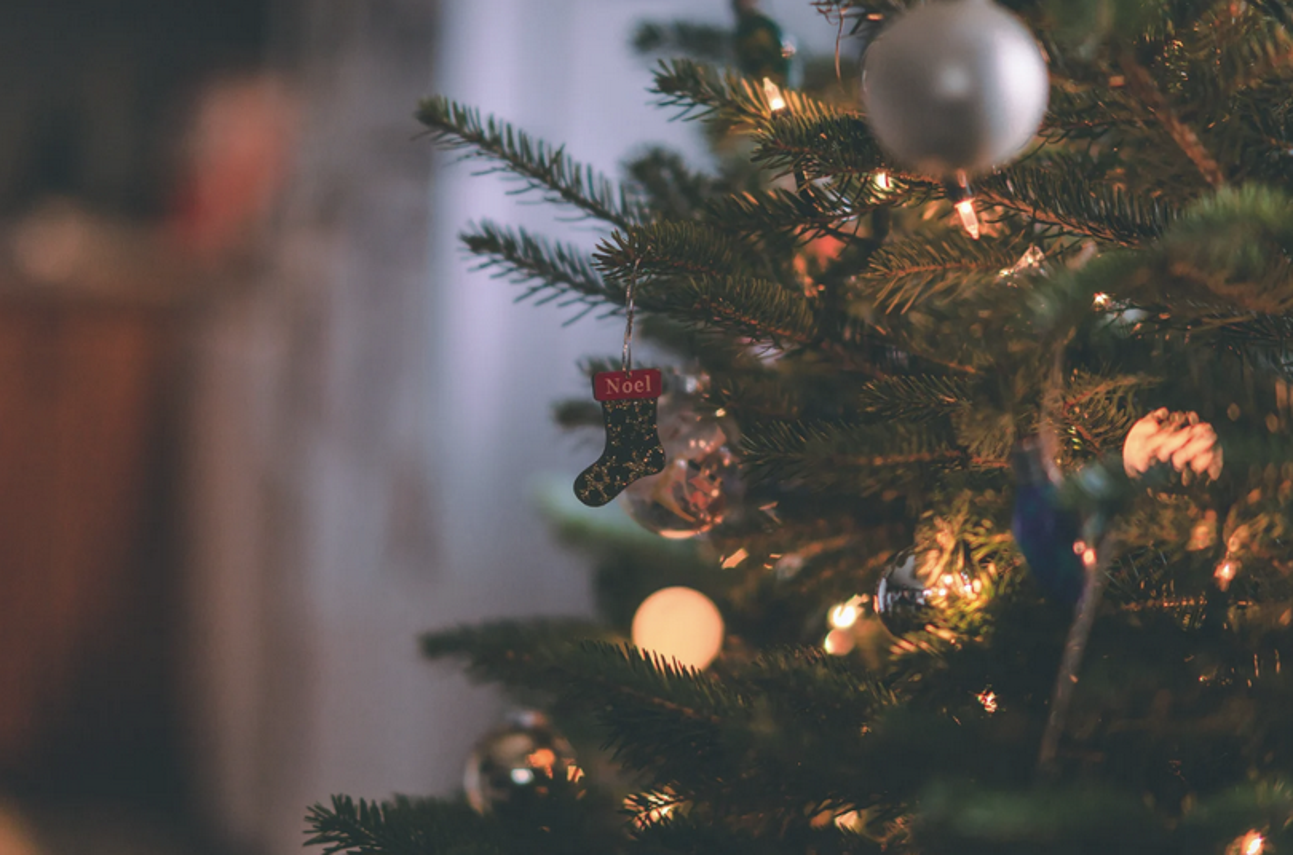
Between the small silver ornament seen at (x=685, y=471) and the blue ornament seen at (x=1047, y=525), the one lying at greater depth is the small silver ornament.
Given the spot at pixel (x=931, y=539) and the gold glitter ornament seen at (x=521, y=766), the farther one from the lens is the gold glitter ornament seen at (x=521, y=766).
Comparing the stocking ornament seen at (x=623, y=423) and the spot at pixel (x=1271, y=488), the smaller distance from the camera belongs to the spot at pixel (x=1271, y=488).
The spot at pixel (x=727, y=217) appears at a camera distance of 0.599 meters.
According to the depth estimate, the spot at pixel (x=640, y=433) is 0.613 meters from the camera.
